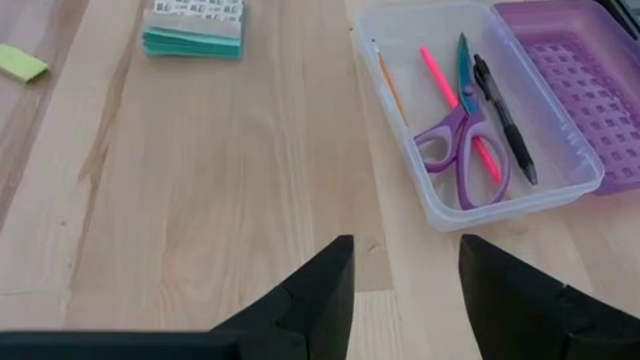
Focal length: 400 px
1. If the photo were cut vertically halfway between the tiny yellow block seen at [4, 58] and the pink pencil seen at [428, 57], would the tiny yellow block seen at [4, 58] be on the left or right piece?
left
2. If the photo were rotated 90 degrees counterclockwise, would the pink pencil seen at [428, 57] appear above or below the tiny yellow block seen at [4, 58]?
above
